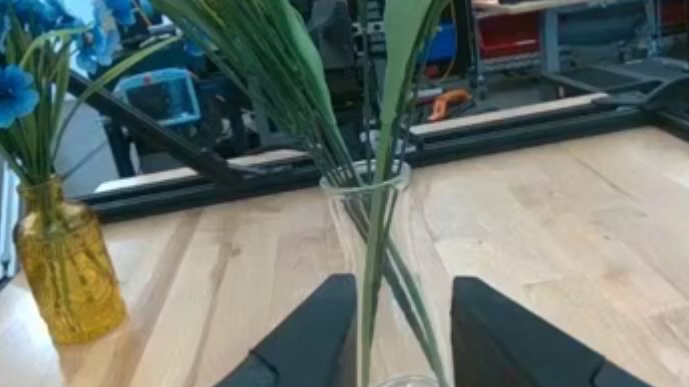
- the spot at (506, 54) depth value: 415 centimeters
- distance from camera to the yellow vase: 49 centimeters
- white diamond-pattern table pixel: white diamond-pattern table not visible
